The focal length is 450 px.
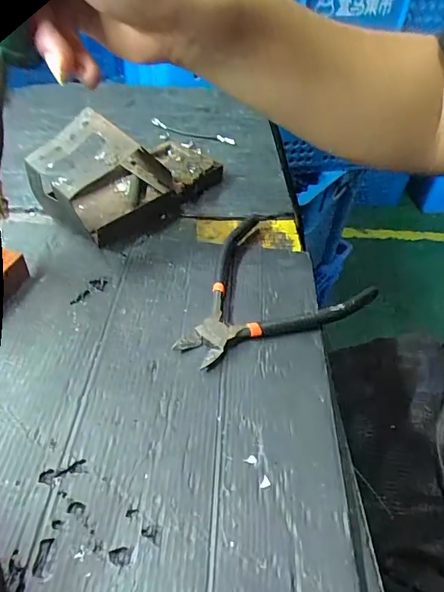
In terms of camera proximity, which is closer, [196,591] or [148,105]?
[196,591]

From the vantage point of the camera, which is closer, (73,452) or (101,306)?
(73,452)

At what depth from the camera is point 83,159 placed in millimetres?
339

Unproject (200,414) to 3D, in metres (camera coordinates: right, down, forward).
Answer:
(-0.012, 0.068, 0.261)

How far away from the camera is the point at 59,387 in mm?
268

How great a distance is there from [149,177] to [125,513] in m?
0.291

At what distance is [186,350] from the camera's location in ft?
0.965

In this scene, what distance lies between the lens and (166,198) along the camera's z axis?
0.408 meters

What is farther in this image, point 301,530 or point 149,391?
point 149,391

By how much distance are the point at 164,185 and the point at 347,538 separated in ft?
1.019

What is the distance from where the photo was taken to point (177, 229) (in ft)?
1.312

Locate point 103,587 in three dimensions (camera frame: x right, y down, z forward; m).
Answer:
(-0.051, 0.126, 0.196)

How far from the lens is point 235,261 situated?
1.213ft

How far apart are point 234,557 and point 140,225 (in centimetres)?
26.8

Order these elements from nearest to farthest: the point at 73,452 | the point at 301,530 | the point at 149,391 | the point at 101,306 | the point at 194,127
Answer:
1. the point at 301,530
2. the point at 73,452
3. the point at 149,391
4. the point at 101,306
5. the point at 194,127

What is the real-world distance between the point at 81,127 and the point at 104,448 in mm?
244

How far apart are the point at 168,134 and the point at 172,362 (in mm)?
324

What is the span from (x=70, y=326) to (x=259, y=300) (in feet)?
0.445

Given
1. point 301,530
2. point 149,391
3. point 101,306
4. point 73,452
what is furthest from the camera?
point 101,306

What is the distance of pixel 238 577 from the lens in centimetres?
20.2

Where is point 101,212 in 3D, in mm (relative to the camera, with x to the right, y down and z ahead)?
(-106, -74, 401)

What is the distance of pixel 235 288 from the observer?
13.54 inches

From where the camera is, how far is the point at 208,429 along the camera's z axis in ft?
0.835
